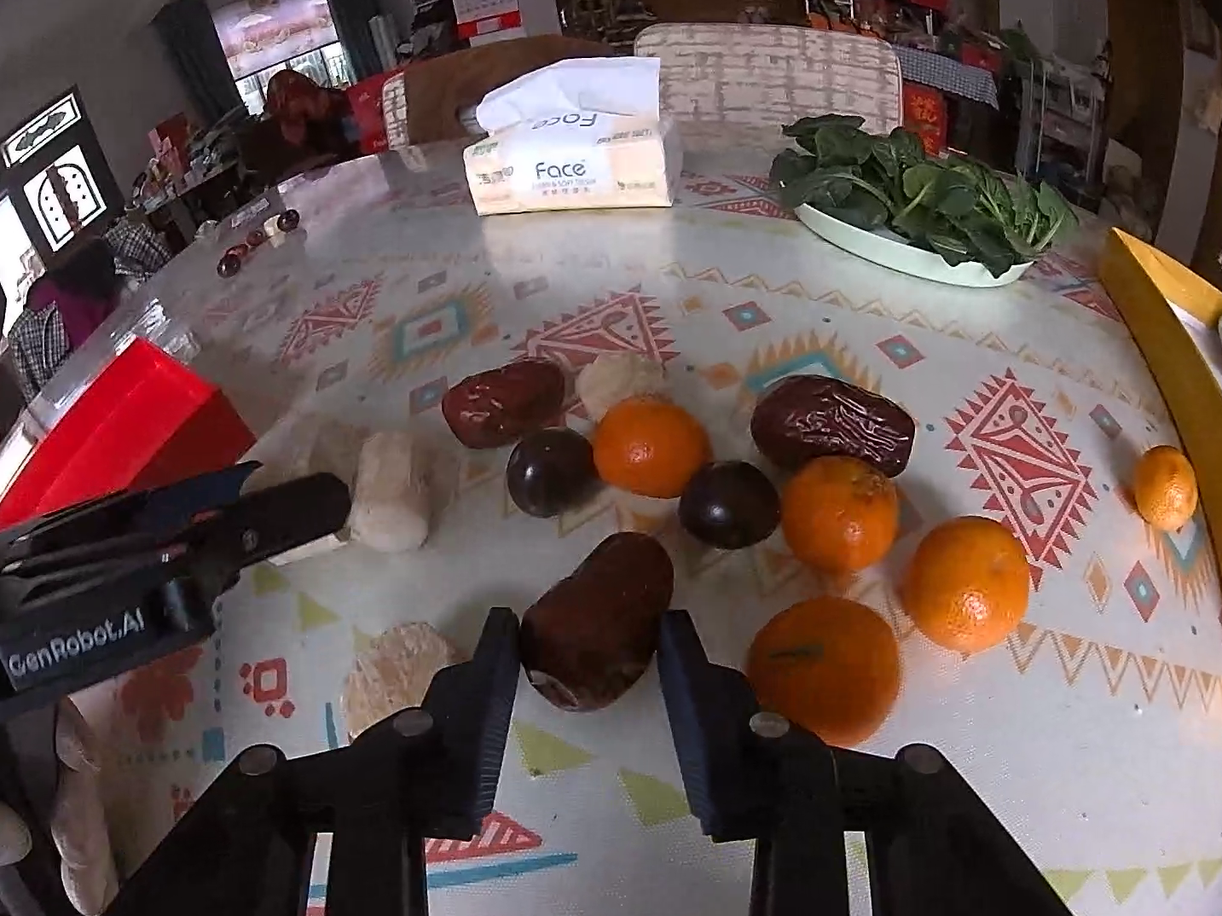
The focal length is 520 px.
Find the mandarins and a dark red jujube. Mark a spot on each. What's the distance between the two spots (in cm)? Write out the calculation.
Mandarins: at (964, 582), depth: about 9.8 cm
Dark red jujube: at (599, 621), depth: about 11.1 cm
Gap in the image plane: about 8.6 cm
Depth gap = 11.1 - 9.8 = 1.3 cm
Distance = sqrt(gap in the image plane^2 + depth gap^2) = sqrt(8.6^2 + 1.3^2) = 8.7 cm
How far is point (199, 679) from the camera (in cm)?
14.3
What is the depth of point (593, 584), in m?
0.118
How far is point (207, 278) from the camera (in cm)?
44.7
